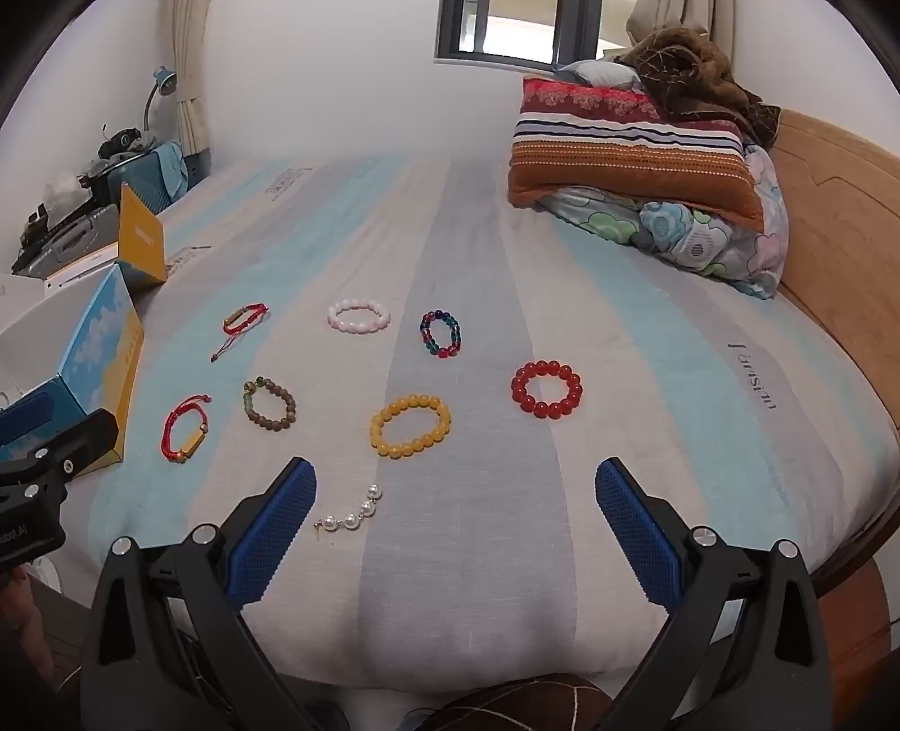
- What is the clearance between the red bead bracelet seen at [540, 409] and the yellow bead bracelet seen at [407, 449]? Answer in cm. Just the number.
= 6.7
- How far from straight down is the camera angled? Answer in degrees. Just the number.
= 48
